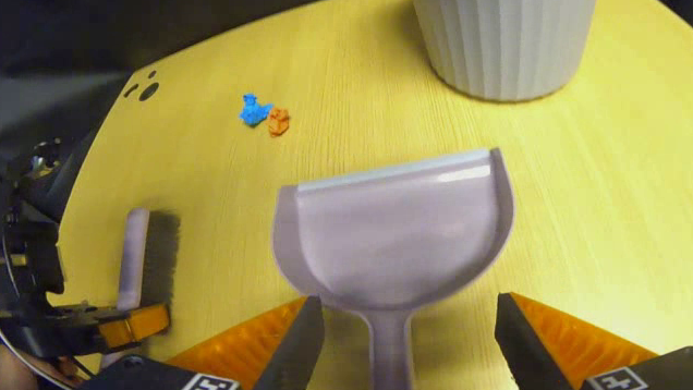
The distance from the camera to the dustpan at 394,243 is 28 centimetres.
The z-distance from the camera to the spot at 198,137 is 45 centimetres.
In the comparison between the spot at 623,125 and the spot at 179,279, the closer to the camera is the spot at 623,125.
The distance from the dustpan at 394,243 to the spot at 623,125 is 26 centimetres.
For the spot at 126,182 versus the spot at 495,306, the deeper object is the spot at 126,182.
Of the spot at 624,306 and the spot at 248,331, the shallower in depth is the spot at 248,331.
